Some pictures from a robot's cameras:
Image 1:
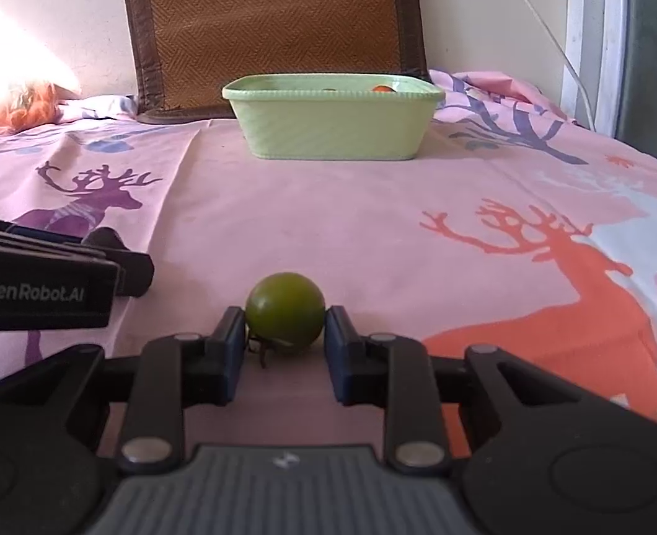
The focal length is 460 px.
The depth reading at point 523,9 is 56.5 cm.
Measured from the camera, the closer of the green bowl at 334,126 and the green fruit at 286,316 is the green fruit.
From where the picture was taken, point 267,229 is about 24.0 cm away.
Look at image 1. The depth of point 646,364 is 15.6 cm.
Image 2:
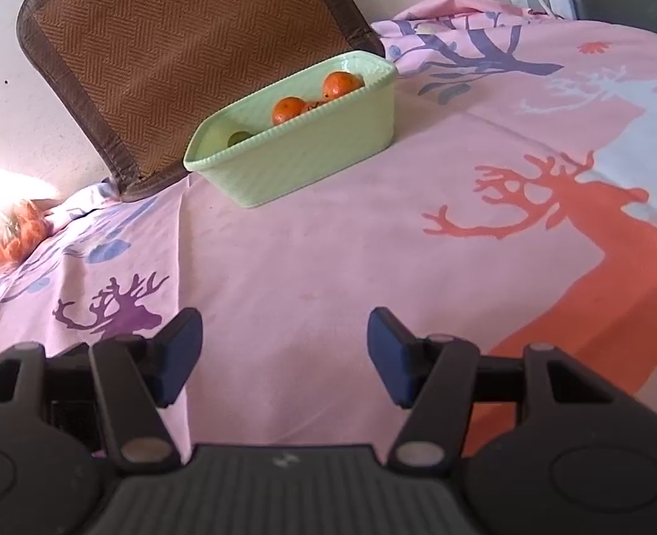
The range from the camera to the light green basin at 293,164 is 32.0 cm.
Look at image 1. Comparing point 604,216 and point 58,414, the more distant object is point 604,216.
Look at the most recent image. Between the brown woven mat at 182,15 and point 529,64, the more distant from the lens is the brown woven mat at 182,15.
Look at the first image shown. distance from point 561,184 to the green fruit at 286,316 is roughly 26.2 cm
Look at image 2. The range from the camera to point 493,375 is 9.1 cm.
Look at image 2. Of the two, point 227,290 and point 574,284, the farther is point 227,290.
